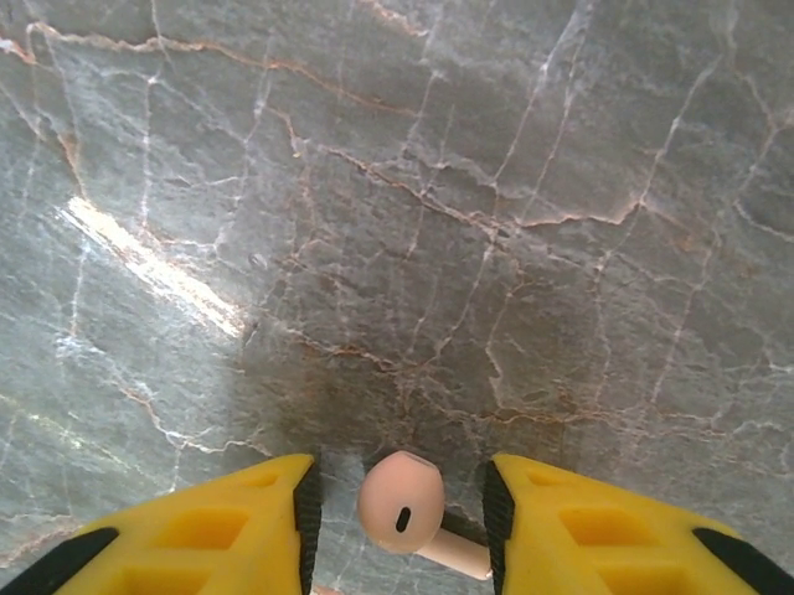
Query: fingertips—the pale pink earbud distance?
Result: ~0.7 cm
